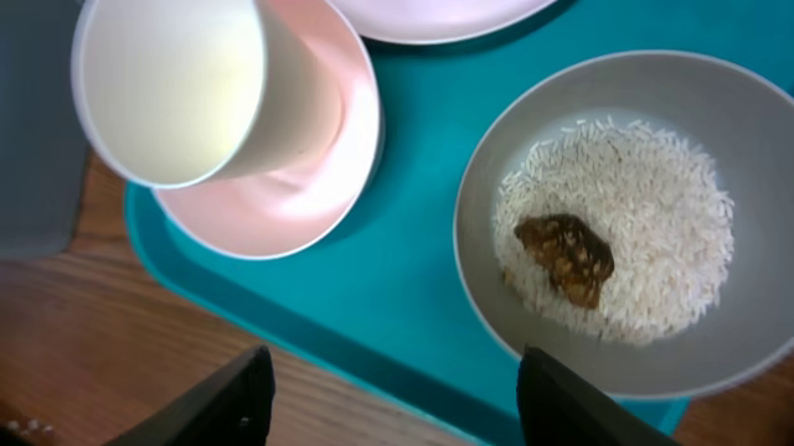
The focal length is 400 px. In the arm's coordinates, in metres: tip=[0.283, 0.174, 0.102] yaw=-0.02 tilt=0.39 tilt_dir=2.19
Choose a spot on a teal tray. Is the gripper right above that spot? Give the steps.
Teal tray: pixel (356, 302)
Going straight down, the gripper lands at: (447, 265)
Offset right in the picture ≈ -0.050 m
Offset up in the picture ≈ -0.023 m
Picture right, in the arm's axes = (cos(yaw), sin(yaw)) = (cos(-0.02), sin(-0.02)) = (1.000, -0.020)
Picture up, in the arm's axes = (-sin(yaw), cos(yaw)) = (0.020, 1.000)
Move = offset right * picture right + offset up * picture up = -0.050 * (1.000, -0.020) + (-0.023) * (0.020, 1.000) = (-0.050, -0.022) m
Goal = tip + move = (0.283, 0.174) + (-0.050, -0.022) = (0.233, 0.152) m
Length of the move = sqrt((-0.050)^2 + (-0.022)^2) = 0.055 m
Lined up (within 0.02 m)? 0.055 >= 0.02, so no
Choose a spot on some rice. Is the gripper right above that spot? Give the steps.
Rice: pixel (618, 175)
Going straight down, the gripper lands at: (447, 265)
Offset right in the picture ≈ 0.070 m
Offset up in the picture ≈ 0.046 m
Picture right, in the arm's axes = (cos(yaw), sin(yaw)) = (cos(-0.02), sin(-0.02)) = (1.000, -0.020)
Picture up, in the arm's axes = (-sin(yaw), cos(yaw)) = (0.020, 1.000)
Move = offset right * picture right + offset up * picture up = 0.070 * (1.000, -0.020) + 0.046 * (0.020, 1.000) = (0.071, 0.045) m
Goal = tip + move = (0.283, 0.174) + (0.071, 0.045) = (0.354, 0.219) m
Length of the move = sqrt(0.071^2 + 0.045^2) = 0.084 m
Lined up (within 0.02 m)? 0.084 >= 0.02, so no
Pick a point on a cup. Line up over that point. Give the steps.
Cup: pixel (254, 115)
Going straight down, the gripper lands at: (447, 265)
Offset right in the picture ≈ -0.050 m
Offset up in the picture ≈ 0.064 m
Picture right, in the arm's axes = (cos(yaw), sin(yaw)) = (cos(-0.02), sin(-0.02)) = (1.000, -0.020)
Picture up, in the arm's axes = (-sin(yaw), cos(yaw)) = (0.020, 1.000)
Move = offset right * picture right + offset up * picture up = -0.050 * (1.000, -0.020) + 0.064 * (0.020, 1.000) = (-0.049, 0.065) m
Goal = tip + move = (0.283, 0.174) + (-0.049, 0.065) = (0.234, 0.239) m
Length of the move = sqrt((-0.049)^2 + 0.065^2) = 0.081 m
Already lined up (within 0.02 m)? 0.081 >= 0.02, so no
